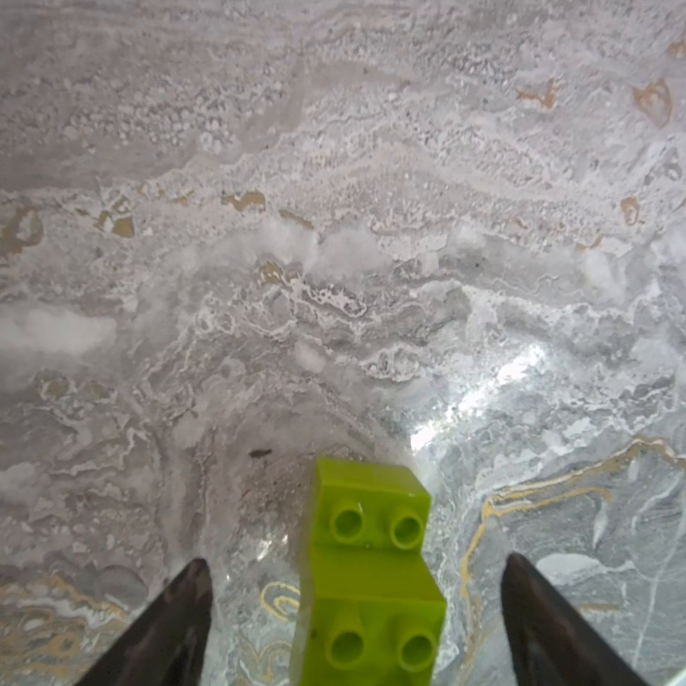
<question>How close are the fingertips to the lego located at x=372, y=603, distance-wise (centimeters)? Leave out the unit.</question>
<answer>0.7</answer>
